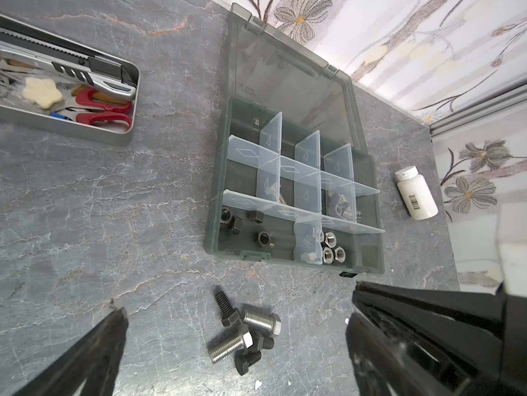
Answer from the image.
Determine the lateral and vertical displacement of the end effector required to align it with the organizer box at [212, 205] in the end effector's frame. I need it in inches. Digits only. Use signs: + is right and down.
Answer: [-1.0, 1.6]
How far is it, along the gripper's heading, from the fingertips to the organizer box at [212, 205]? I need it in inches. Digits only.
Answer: 6.7
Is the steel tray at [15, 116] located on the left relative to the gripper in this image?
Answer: yes
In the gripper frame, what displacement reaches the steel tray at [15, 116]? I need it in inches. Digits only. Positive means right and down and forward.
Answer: [-8.0, -2.3, 5.9]
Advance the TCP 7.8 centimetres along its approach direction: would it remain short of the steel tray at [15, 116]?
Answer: yes
